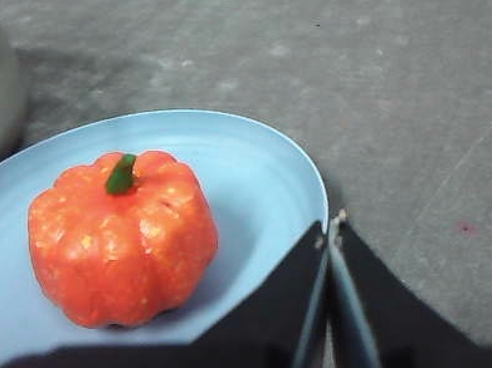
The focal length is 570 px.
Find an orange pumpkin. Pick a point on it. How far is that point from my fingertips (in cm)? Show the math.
Where the fingertips would meet: at (329, 235), depth ~ 13.4 cm
Orange pumpkin: at (122, 231), depth ~ 22.9 cm
Ahead = object depth - fingertip depth = 22.9 - 13.4 = 9.5 cm
Right of the fingertips ~ -8.3 cm
Down from the fingertips ~ 1.7 cm
Straight-line distance = sqrt(ahead**2 + right**2 + down**2) = sqrt(9.5**2 + (-8.3)**2 + 1.7**2) = 12.7 cm
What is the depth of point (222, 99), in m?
0.418
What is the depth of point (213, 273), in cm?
27.8
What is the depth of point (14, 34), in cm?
53.7
